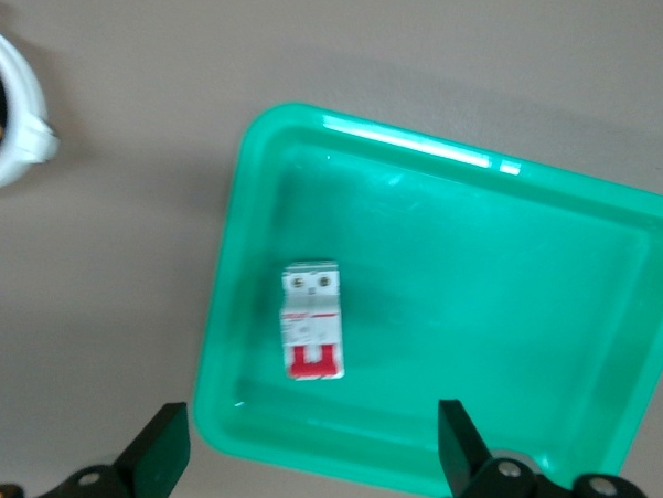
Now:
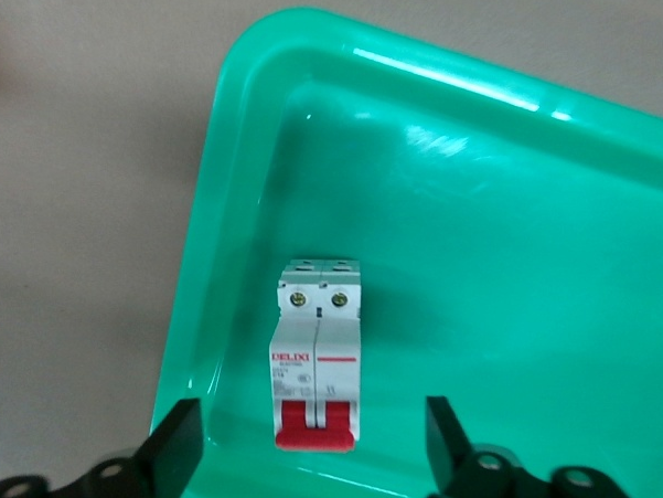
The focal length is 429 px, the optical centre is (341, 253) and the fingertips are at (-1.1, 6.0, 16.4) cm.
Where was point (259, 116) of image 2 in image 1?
[268, 169]
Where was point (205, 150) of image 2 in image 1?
[232, 192]
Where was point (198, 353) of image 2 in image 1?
[229, 330]
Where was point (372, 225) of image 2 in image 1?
[344, 236]
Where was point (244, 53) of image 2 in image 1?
[257, 130]
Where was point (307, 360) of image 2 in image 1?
[306, 317]
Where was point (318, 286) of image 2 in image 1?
[309, 274]
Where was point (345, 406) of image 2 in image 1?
[333, 346]
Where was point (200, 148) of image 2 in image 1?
[227, 191]
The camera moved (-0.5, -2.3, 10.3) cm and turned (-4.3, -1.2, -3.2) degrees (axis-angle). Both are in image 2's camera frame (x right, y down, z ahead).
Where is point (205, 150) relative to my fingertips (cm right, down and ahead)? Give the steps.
Match in image 1: (232, 192)
Lens distortion: small
With the camera's turn undone = (232, 192) rotated by (4.3, 1.2, 3.2) degrees = (245, 153)
Shift in x = 245 - 205 = 40 px
Pixels from centre = 245 - 341 = -96 px
Depth = (focal length * move right - pixels from centre * move ahead) / shift = (429 * (-0.5) - (-96) * 10.3) / 40 = (-214.5 - (-988.8)) / 40 = 774.3 / 40 = 19.4 cm
Right of the camera = (x - centre x) * depth / focal length = (205 - 341) * 19.4 / 429 = -6.2 cm
Down from the camera = (y - centre y) * depth / focal length = (150 - 253) * 19.4 / 429 = -4.7 cm
Offset = (right, down, depth) - fingertips = (-6.2, -4.7, 19.4) - (-1.1, 6.0, 16.4) = (-5.1, -10.7, 3.0) cm
Between the fingers? no
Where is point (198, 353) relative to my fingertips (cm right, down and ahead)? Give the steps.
Match in image 1: (229, 330)
Lens distortion: small
With the camera's turn undone = (229, 330) rotated by (4.3, 1.2, 3.2) degrees = (236, 291)
Shift in y = 291 - 353 = -62 px
Pixels from centre = 291 - 253 = 38 px
Depth = (focal length * move down - pixels from centre * move ahead) / shift = (429 * (-2.3) - 38 * 10.3) / (-62) = (-986.7 - 391.4) / (-62) = -1378.1 / (-62) = 22.2 cm
Right of the camera = (x - centre x) * depth / focal length = (198 - 341) * 22.2 / 429 = -7.4 cm
Down from the camera = (y - centre y) * depth / focal length = (353 - 253) * 22.2 / 429 = 5.2 cm
Offset = (right, down, depth) - fingertips = (-7.4, 5.2, 22.2) - (-1.1, 6.0, 16.4) = (-6.3, -0.8, 5.8) cm
Between the fingers? no
